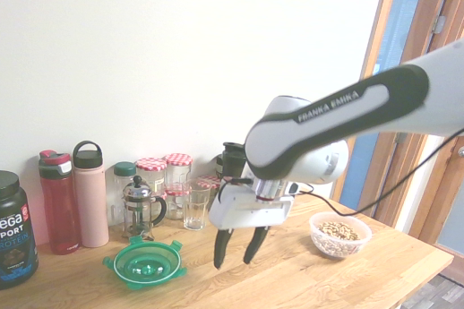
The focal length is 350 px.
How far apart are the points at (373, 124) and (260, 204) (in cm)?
30.3
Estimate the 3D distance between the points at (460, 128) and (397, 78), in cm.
9.4
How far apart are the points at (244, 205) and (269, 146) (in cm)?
18.2
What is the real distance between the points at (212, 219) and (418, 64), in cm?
38.1
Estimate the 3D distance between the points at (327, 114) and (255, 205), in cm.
26.5
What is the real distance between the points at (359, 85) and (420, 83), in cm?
6.4
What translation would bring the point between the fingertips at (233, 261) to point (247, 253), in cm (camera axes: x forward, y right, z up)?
2.3, 3.3, 1.6
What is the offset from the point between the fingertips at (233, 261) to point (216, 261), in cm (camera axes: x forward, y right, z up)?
-2.9, -3.7, 0.5
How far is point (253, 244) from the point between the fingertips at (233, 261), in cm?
5.7
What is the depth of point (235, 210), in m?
0.647
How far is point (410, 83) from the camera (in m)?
0.382
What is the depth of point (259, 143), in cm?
50.9
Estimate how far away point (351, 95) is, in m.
0.424
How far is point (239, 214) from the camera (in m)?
0.658
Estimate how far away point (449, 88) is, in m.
0.373
